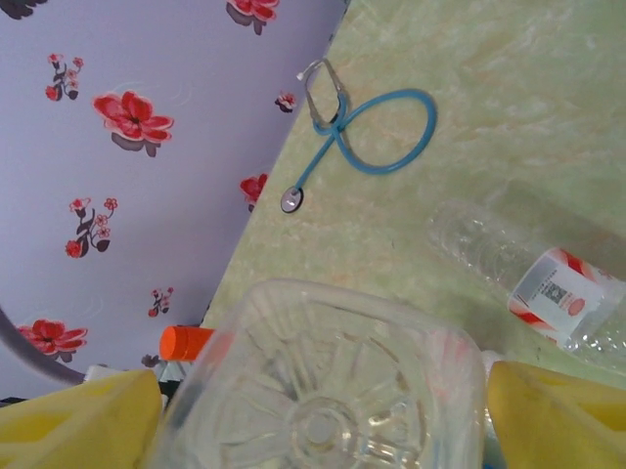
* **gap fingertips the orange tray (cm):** Not visible.
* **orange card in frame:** False.
